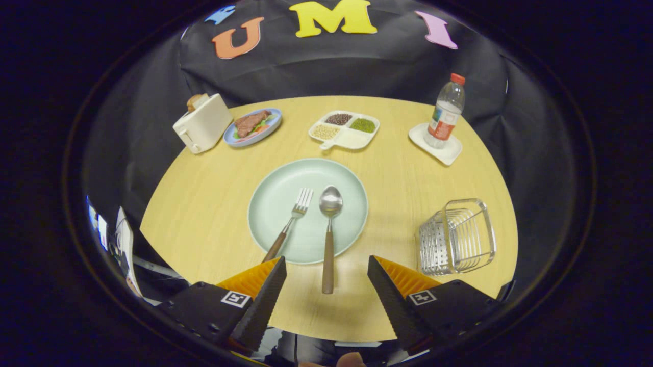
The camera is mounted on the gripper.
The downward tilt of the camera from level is 55°.
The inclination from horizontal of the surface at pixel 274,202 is 3°.
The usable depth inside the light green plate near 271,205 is 19 mm.
